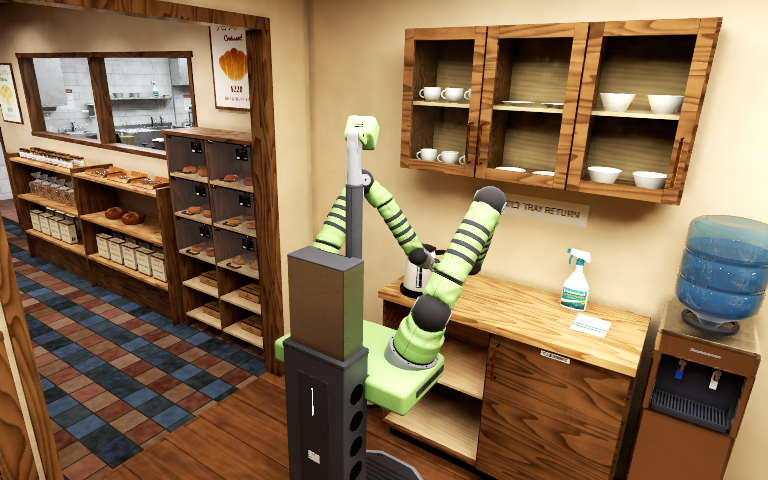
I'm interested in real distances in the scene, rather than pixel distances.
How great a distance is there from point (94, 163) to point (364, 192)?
3.67 m

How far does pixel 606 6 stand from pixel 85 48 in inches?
157.94

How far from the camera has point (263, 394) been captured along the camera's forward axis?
9.438ft

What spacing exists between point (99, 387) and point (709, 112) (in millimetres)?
3431

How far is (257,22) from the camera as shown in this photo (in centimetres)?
236.3

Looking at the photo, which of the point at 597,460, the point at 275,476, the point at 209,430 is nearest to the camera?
the point at 597,460

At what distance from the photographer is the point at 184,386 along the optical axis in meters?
2.93

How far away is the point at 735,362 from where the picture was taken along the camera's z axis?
163.6 cm

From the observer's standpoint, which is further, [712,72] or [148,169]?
[148,169]

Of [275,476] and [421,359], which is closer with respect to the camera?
[421,359]

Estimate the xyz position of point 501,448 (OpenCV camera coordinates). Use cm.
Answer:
(52.0, 92.3, 211.3)

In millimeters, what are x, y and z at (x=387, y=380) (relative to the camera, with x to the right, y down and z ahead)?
(11, 424, 1439)

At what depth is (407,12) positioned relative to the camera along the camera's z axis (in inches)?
91.53

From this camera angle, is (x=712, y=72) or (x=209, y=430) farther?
(x=209, y=430)

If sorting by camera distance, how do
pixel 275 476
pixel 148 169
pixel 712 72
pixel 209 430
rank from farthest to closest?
pixel 148 169, pixel 209 430, pixel 275 476, pixel 712 72

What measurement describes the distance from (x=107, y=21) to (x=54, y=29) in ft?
2.86

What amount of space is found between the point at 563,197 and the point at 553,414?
3.044 ft

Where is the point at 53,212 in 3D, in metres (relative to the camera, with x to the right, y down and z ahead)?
(-3.294, -0.274, 4.757)

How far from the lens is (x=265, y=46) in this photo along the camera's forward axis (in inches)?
95.80

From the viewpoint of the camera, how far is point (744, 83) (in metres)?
1.69

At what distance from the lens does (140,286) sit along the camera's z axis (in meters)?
3.85

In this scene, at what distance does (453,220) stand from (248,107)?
1.56 meters

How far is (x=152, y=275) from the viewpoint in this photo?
375.9cm
